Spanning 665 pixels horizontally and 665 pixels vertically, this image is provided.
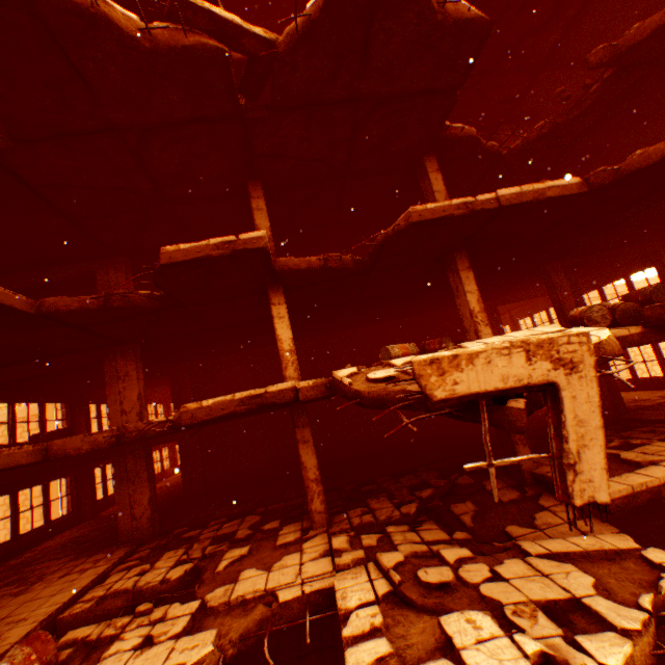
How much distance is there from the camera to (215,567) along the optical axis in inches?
258

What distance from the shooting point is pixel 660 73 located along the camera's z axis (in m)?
8.38

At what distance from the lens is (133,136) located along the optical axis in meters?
6.88

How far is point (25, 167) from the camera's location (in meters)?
7.01

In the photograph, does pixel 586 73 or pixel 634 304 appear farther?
pixel 586 73

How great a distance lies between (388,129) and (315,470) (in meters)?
8.42

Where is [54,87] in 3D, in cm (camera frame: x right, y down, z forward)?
(-474, -417, 567)

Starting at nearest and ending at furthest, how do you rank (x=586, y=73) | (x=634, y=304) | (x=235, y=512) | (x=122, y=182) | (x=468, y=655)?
1. (x=468, y=655)
2. (x=634, y=304)
3. (x=122, y=182)
4. (x=235, y=512)
5. (x=586, y=73)

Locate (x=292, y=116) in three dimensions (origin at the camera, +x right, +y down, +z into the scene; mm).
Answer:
(-873, -4706, 7258)

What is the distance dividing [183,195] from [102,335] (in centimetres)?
450

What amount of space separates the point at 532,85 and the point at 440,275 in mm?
7732

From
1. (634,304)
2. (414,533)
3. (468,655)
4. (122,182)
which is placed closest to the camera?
(468,655)

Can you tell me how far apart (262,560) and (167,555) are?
294cm

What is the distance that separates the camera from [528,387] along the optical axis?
326 centimetres

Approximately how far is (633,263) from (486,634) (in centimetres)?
1655

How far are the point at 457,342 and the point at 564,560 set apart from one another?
32.8ft

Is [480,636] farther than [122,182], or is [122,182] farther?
[122,182]

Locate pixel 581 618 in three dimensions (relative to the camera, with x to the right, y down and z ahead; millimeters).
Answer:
(2842, 3269, 3797)

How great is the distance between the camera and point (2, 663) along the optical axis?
398 centimetres

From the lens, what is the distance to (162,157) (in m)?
7.61

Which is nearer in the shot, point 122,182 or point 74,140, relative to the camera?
point 74,140

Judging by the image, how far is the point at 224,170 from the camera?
8445mm

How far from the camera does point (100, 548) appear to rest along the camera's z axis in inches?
368
